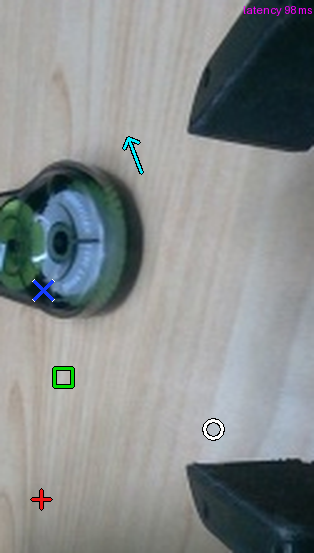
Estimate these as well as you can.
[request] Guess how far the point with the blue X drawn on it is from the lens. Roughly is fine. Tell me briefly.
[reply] About 18 cm from the camera.
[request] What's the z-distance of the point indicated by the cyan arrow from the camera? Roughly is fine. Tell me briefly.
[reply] 18 cm, roughly.
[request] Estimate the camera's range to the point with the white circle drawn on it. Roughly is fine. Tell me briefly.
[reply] It's about 15 cm away.
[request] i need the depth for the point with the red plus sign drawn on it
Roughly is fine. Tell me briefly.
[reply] It's roughly 21 cm from the lens.
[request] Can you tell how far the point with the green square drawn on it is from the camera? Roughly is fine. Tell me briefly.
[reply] Its depth is about 20 cm.
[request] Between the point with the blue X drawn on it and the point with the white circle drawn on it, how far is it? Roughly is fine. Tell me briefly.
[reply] It's about 7 cm.
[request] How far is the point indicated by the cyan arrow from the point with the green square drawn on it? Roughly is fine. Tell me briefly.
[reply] Approximately 9 cm.
